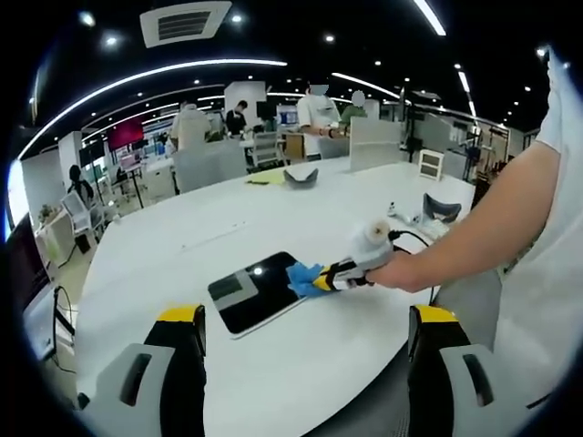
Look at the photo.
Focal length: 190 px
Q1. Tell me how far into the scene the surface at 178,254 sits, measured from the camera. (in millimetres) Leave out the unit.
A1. 509

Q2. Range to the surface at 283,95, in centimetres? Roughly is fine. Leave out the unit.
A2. 517

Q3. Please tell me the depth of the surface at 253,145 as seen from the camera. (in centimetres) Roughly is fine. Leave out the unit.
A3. 288

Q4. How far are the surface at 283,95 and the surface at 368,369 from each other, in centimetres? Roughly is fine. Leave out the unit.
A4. 661

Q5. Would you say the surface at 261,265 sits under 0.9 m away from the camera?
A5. yes

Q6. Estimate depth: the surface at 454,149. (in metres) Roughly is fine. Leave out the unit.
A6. 4.16

